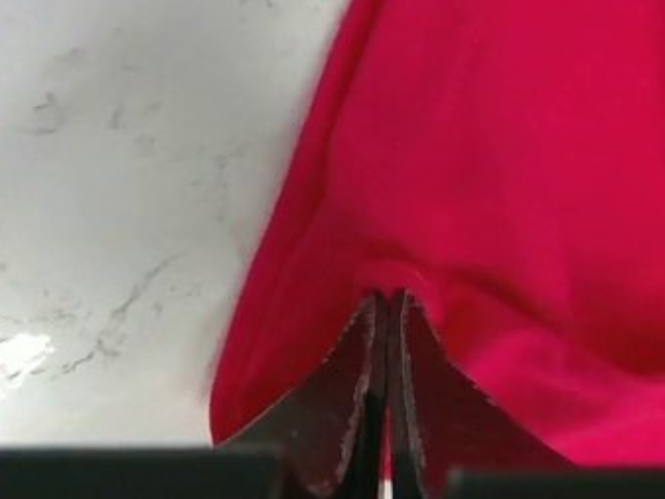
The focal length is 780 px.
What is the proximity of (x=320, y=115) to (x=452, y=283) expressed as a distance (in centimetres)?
4.8

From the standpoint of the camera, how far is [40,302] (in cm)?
14.1

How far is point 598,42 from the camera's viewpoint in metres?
0.16

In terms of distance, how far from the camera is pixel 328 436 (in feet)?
0.28

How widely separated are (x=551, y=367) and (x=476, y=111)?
0.06 metres

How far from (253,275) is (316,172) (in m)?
0.02

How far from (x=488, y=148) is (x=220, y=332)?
0.07 m

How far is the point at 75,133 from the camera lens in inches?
5.20

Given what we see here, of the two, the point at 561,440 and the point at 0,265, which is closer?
the point at 0,265

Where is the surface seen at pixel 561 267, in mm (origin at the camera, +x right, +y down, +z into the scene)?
(53, 4, 174)

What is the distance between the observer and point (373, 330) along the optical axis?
125 millimetres

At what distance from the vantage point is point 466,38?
0.15 metres

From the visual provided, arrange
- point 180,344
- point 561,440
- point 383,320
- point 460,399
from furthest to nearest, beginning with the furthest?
point 561,440 > point 180,344 > point 383,320 > point 460,399

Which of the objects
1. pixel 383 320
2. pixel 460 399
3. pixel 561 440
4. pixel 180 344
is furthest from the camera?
pixel 561 440

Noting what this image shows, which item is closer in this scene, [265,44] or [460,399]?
[460,399]

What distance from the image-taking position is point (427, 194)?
15.7 cm

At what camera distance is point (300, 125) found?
145 mm

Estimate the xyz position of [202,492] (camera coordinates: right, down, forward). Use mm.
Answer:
(-5, 10, 34)

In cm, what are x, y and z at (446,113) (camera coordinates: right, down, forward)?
(2.3, -2.7, 15.2)

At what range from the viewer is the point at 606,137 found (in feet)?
0.54

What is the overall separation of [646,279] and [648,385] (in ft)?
0.09

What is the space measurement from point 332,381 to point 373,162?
0.06m

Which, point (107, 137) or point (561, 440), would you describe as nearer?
point (107, 137)
